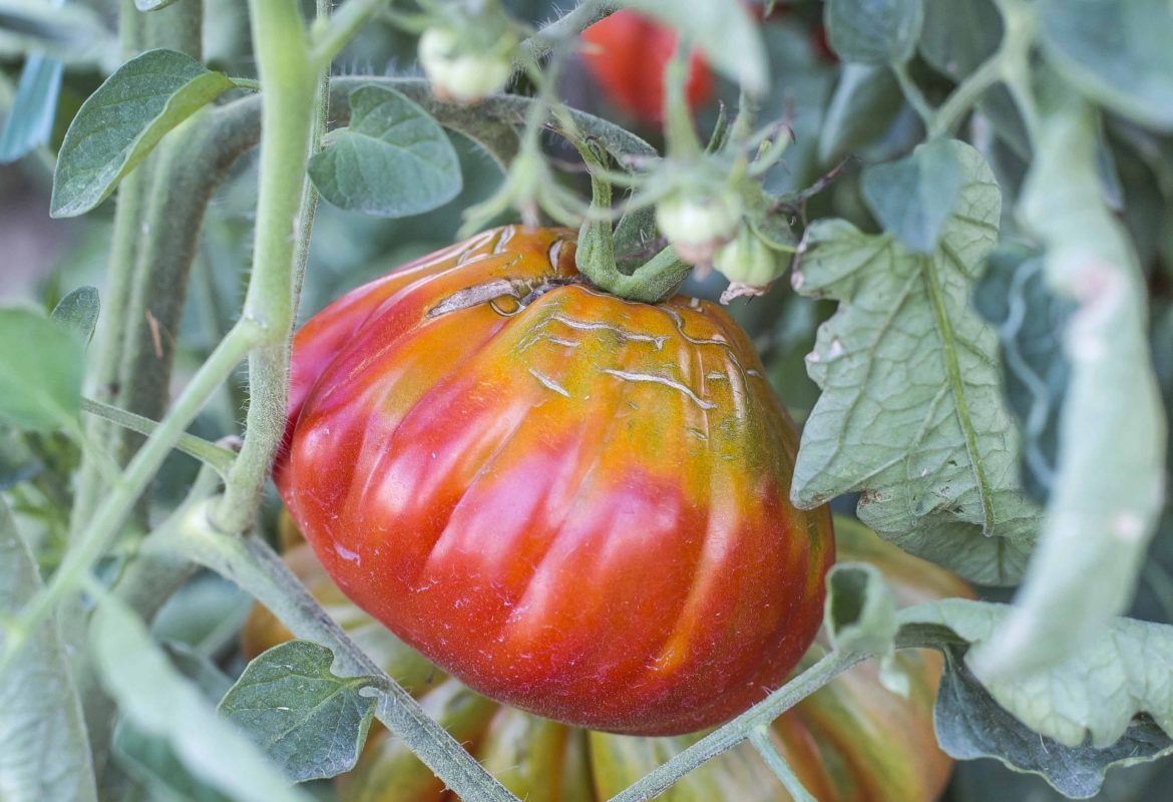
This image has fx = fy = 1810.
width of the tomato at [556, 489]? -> 10.4 cm
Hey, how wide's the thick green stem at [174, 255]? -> 1.1 cm
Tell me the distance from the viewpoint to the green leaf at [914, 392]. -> 31.1 cm
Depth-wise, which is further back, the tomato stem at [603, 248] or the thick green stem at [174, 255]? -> the thick green stem
